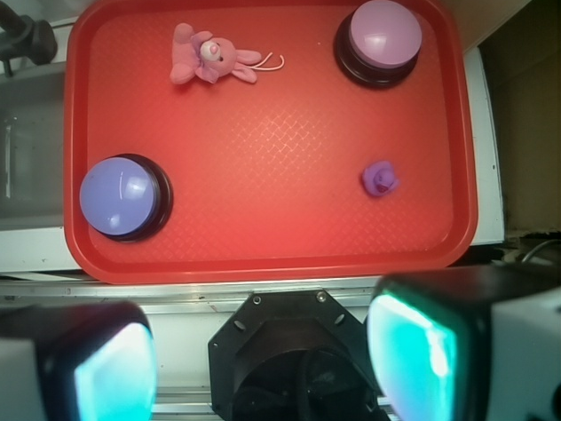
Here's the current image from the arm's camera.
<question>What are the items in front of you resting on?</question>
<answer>A red plastic tray</answer>
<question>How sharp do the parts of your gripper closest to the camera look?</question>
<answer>Blurry and out of focus</answer>
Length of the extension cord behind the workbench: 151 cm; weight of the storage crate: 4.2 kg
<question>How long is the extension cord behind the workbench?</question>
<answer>151 cm</answer>
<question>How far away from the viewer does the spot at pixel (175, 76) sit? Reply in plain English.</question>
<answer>From the viewpoint of this photo, the spot at pixel (175, 76) is 0.305 m away.</answer>
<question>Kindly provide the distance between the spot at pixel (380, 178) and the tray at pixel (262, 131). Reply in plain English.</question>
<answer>The Euclidean distance from the spot at pixel (380, 178) to the tray at pixel (262, 131) measures 0.135 m.</answer>
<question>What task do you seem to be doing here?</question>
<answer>You seem to be getting ready to pick up or move one of the small items below your gripper.</answer>
